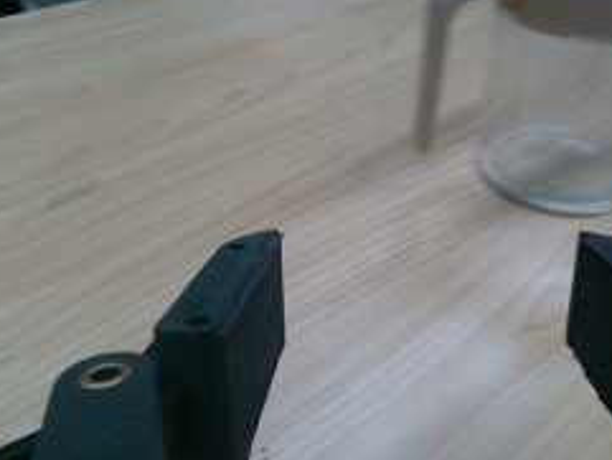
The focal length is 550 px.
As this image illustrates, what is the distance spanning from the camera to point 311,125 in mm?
296

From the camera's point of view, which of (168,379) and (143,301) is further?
(143,301)

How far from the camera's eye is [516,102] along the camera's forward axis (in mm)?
208

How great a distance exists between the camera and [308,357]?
0.591ft

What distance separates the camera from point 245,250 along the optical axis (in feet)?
0.30

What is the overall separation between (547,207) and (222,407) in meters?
0.19

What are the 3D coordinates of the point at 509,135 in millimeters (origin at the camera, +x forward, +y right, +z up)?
(218, 83, 39)

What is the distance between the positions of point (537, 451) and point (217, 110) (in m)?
0.24

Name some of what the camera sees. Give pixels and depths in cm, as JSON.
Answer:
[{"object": "jar", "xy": [587, 77], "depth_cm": 18.5}]

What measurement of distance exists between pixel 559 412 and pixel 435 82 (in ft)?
0.42

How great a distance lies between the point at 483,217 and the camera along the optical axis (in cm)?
22.5

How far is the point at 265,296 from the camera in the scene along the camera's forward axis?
8.8 centimetres

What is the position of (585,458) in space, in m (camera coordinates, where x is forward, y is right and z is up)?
(0.143, 0.077, -0.063)

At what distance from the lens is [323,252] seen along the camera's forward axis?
218 mm

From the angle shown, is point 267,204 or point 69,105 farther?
point 69,105

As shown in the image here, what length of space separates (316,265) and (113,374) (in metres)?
0.14

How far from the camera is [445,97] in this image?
0.31 meters

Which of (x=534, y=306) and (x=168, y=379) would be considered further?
(x=534, y=306)
